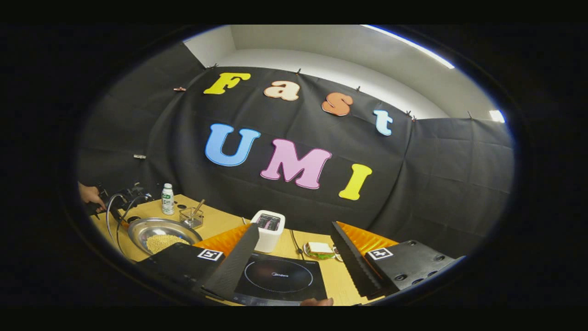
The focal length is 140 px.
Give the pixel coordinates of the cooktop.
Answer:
(280,278)

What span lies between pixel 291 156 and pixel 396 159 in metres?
0.743

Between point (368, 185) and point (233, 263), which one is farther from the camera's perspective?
point (368, 185)

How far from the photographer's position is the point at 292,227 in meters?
0.816

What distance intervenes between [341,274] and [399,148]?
964 millimetres

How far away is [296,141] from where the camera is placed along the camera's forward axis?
2.429 ft

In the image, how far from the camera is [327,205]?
0.800 m

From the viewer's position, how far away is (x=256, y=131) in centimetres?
72.5

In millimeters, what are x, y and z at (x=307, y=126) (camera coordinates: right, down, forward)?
(71, -319, 730)

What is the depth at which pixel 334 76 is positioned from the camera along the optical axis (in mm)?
695

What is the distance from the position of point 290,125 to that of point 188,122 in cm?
72.0

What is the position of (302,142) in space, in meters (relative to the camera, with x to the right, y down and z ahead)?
(0.042, -0.209, 0.742)

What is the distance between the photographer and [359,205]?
81.2 cm

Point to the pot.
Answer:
(142, 229)

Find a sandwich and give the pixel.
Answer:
(319,248)

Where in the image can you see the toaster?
(268, 229)

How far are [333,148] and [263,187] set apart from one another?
18.34 inches

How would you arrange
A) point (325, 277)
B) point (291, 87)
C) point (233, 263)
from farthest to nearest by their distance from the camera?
point (291, 87)
point (325, 277)
point (233, 263)

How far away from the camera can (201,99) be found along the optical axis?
623mm

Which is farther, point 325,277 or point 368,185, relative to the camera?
point 368,185

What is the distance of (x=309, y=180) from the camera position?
770 mm
